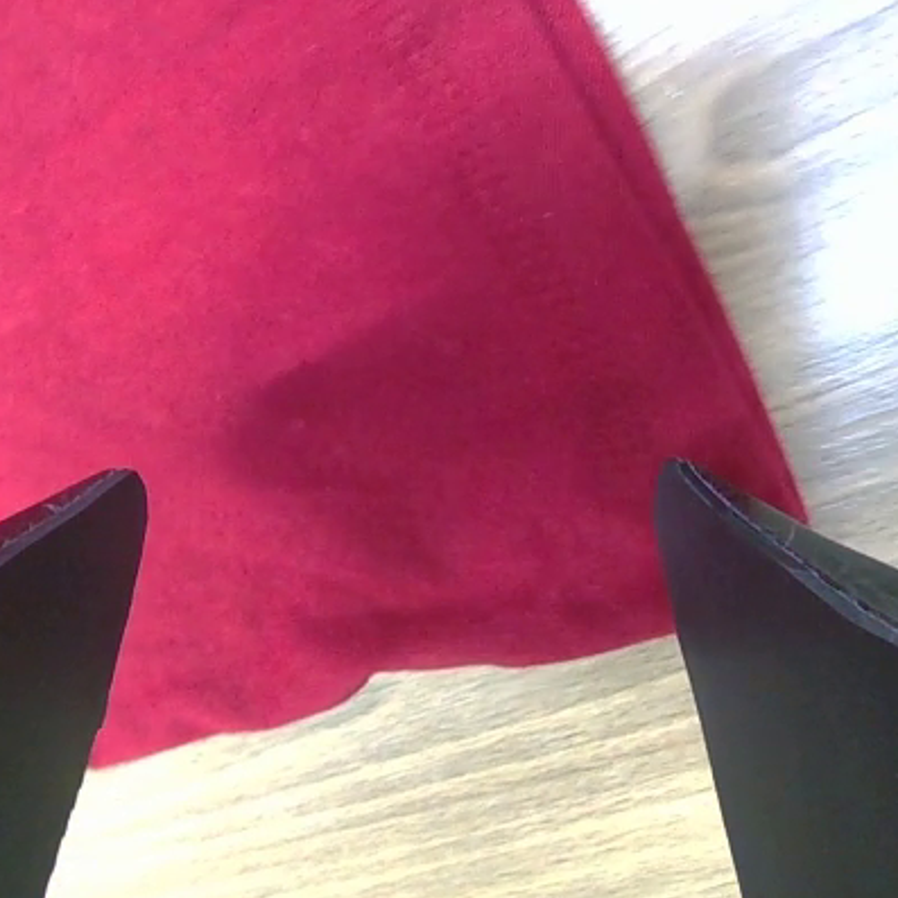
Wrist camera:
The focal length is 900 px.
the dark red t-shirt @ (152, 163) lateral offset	Left 0.04 meters
